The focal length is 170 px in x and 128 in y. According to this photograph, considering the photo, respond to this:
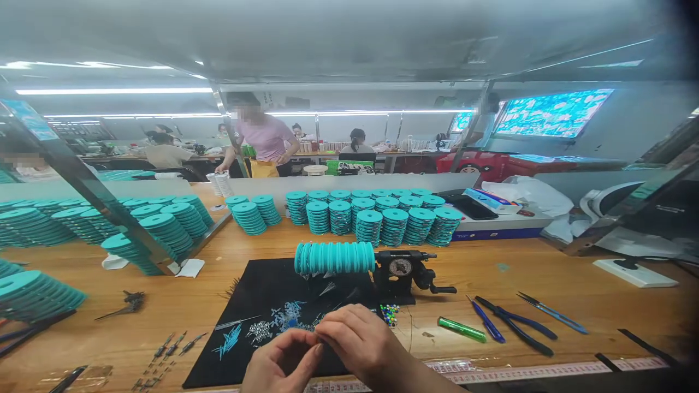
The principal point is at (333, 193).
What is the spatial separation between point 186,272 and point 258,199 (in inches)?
14.09

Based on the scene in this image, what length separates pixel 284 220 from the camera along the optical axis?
0.771 metres

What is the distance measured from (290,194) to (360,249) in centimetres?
38.0

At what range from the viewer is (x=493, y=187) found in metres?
0.659

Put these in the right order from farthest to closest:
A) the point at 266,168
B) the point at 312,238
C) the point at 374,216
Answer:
1. the point at 266,168
2. the point at 312,238
3. the point at 374,216

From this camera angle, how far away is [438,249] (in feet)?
1.931

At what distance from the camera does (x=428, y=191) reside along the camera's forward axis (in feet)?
2.312

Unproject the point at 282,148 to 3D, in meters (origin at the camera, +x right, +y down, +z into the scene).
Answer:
(-0.386, -0.456, 1.309)

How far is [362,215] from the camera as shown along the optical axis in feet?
1.811

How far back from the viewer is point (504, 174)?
108.6 cm

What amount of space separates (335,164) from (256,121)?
64.6 cm

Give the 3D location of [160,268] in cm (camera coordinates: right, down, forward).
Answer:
(-48.8, 28.2, 48.3)

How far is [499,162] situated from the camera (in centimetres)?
107.0

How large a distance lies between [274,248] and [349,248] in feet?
0.914

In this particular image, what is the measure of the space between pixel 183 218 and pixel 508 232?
1187 mm

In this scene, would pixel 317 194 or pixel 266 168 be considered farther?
pixel 266 168

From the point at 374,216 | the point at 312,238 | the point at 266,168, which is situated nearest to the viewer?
the point at 374,216

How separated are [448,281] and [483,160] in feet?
3.520

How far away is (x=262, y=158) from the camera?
138.3 cm

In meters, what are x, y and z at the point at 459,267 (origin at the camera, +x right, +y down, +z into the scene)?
(0.384, 0.299, 0.522)

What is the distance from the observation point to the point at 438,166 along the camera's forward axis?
1.232 m

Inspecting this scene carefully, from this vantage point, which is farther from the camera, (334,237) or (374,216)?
(334,237)
